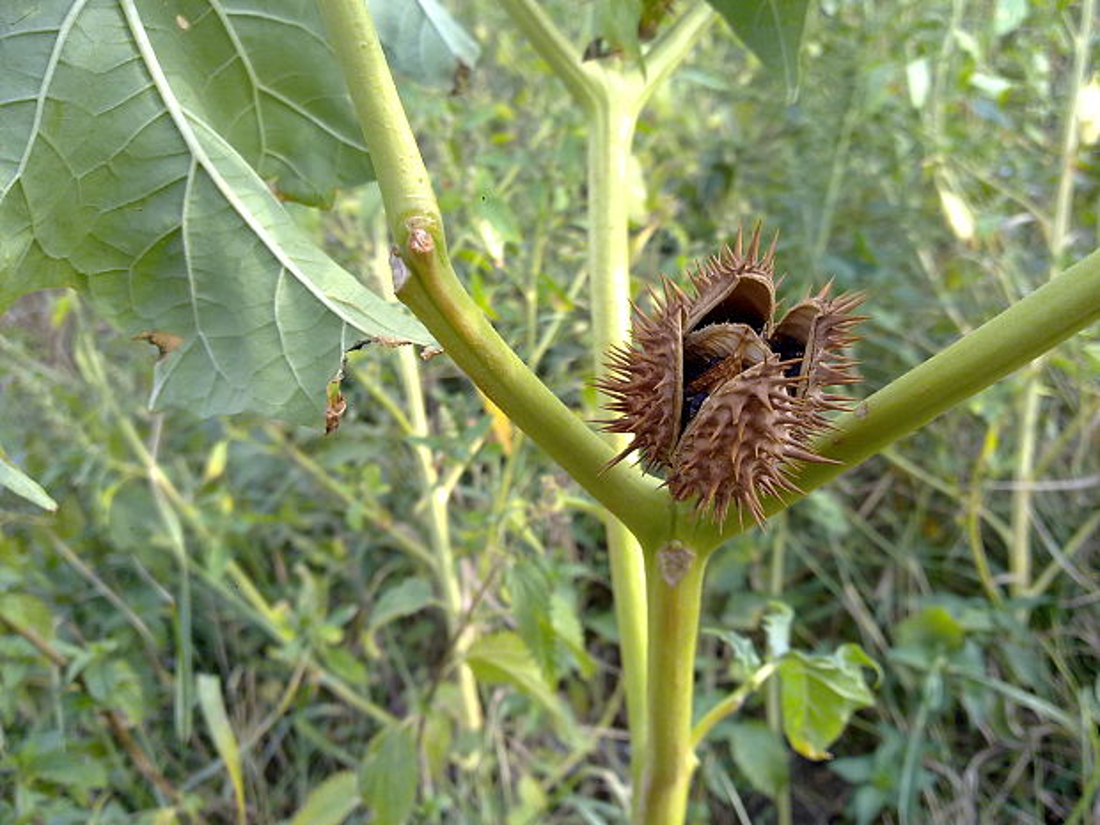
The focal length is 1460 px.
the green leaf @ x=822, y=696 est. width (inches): 0.7
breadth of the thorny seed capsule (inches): 1.6
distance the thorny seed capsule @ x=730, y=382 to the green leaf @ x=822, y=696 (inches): 4.2
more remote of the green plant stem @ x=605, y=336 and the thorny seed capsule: green plant stem
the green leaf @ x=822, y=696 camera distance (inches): 12.2
